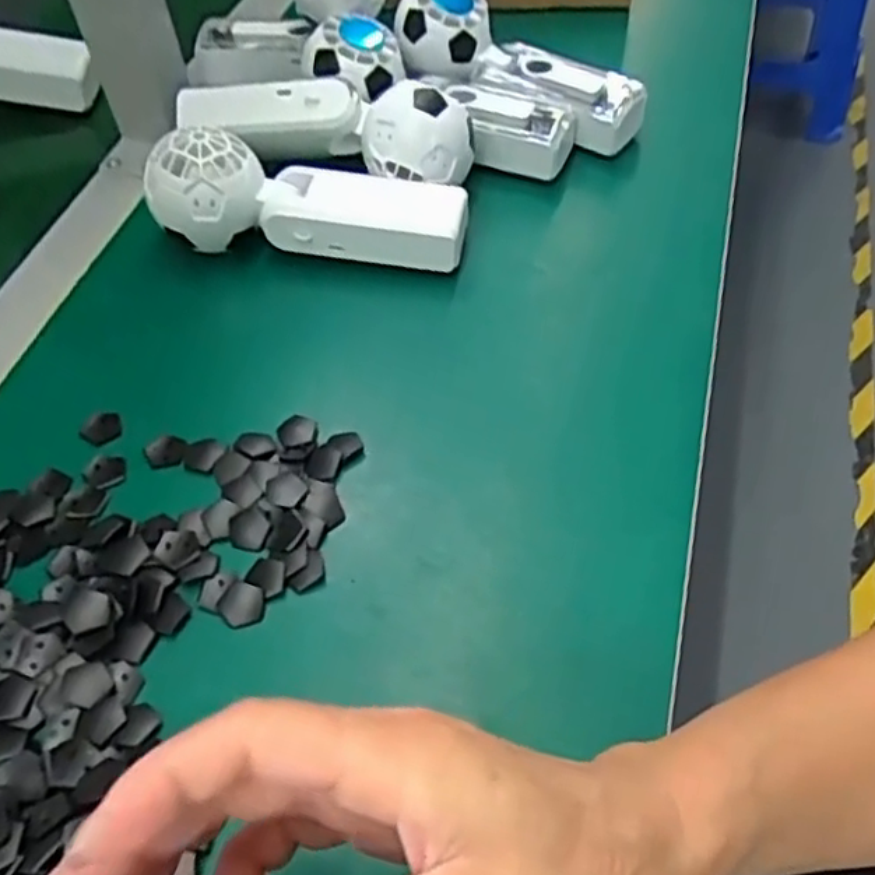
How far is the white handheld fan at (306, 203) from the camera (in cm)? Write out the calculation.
Endpoints: (144, 184), (468, 213)
Physical size: about 17.5 cm
Apparent size = sqrt((468 - 144)^2 + (213 - 184)^2) = 325 px
Focal length: about 820 px
Depth = focal length * physical size / apparent size = 820 * 17.5 / 325 = 44.2 cm
